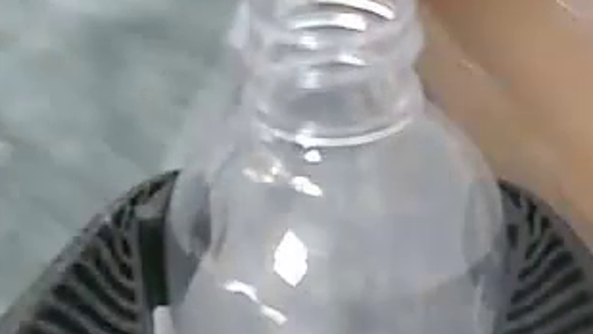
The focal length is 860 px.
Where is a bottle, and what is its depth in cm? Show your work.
Location: (332, 260)
Endpoints: (167, 243), (501, 243)
Apparent size = 501 - 167 = 334 px
Real size ~ 4.5 cm
Depth = focal length * real size / apparent size = 860 * 4.5 / 334 = 11.6 cm
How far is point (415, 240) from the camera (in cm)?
11.8
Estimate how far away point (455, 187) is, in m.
0.121
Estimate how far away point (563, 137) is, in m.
0.268
